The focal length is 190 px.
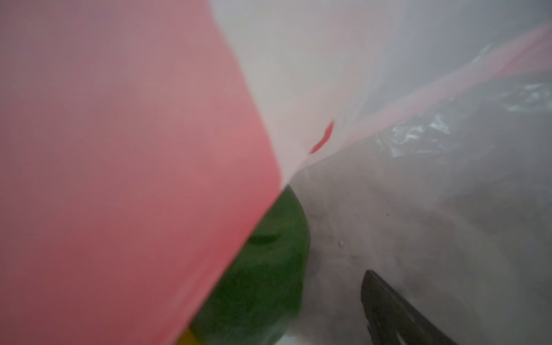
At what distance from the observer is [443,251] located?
0.089 metres

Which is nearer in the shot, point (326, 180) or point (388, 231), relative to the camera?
point (388, 231)

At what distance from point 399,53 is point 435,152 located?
0.202ft

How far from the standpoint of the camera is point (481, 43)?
10.0 cm

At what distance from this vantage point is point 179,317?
8.8 centimetres

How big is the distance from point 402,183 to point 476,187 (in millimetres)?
29

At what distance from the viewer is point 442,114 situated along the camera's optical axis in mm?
101

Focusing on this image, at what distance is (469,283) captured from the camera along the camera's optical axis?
0.270 feet

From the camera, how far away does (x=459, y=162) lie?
9.4cm

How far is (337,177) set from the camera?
0.118 metres

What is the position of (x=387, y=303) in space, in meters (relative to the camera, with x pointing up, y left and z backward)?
(-0.047, -0.044, -0.074)

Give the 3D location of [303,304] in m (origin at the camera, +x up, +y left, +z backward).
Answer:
(-0.071, -0.018, -0.110)

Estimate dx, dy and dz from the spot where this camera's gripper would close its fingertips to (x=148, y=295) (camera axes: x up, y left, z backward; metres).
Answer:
(-0.017, 0.070, -0.017)

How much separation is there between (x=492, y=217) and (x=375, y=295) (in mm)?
60

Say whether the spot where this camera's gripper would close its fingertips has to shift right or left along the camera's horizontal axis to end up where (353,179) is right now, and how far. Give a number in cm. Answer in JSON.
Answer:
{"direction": "right", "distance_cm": 4.9}

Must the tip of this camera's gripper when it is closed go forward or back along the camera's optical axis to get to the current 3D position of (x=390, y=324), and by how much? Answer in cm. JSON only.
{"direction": "back", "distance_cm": 2.1}

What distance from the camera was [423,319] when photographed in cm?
6.4

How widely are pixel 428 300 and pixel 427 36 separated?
13.2cm

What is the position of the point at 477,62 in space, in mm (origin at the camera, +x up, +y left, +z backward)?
(52, -106, -99)

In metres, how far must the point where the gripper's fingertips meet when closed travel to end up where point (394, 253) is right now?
0.063

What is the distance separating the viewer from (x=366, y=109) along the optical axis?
0.390 feet

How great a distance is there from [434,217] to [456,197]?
1.3cm

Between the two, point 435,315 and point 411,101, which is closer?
point 435,315
